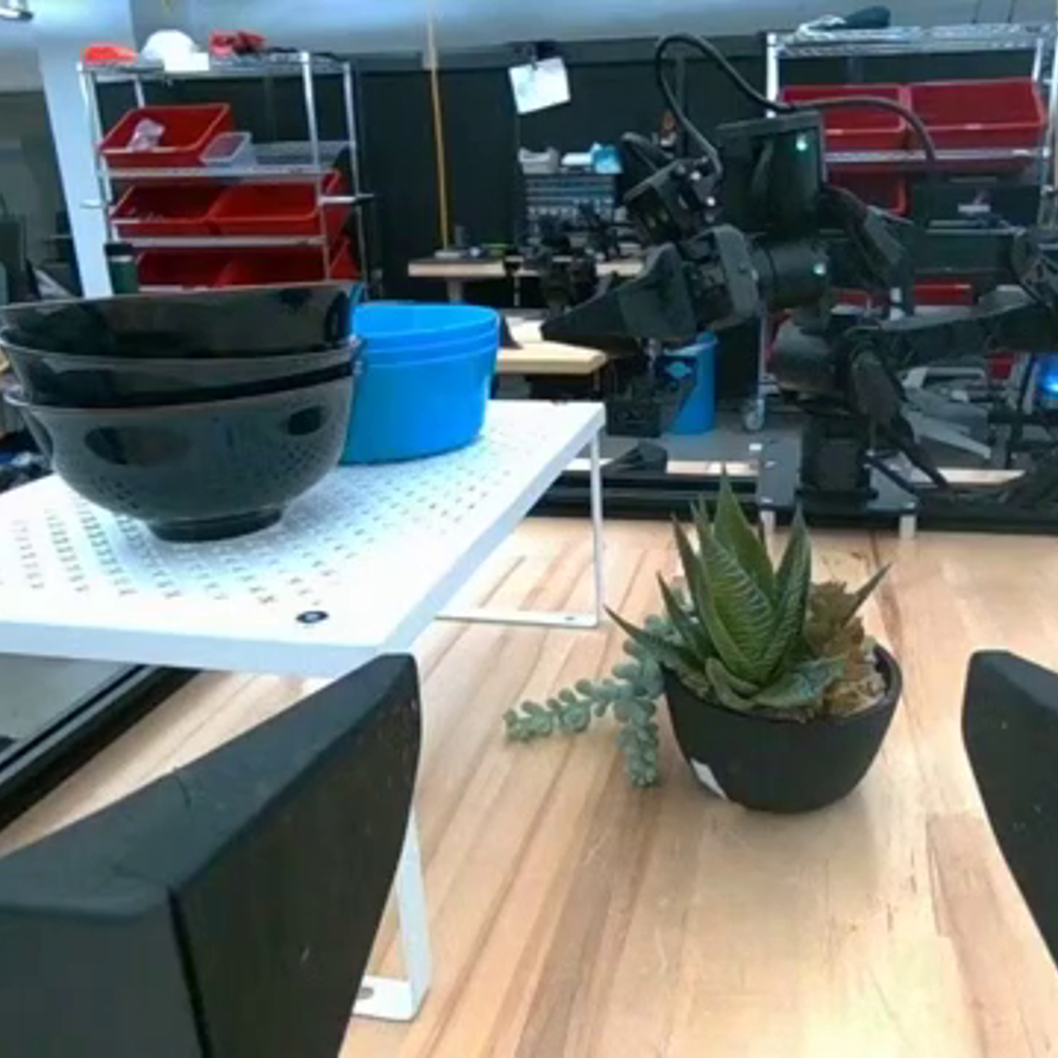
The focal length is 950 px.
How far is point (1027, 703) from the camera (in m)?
0.094
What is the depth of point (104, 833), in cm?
6.4
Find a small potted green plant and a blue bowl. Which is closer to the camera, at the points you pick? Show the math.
Small potted green plant: pixel (774, 677), depth ~ 37.8 cm
Blue bowl: pixel (421, 398), depth ~ 44.4 cm
Comparison: 37.8 < 44.4
Answer: small potted green plant
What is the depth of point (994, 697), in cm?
10.1
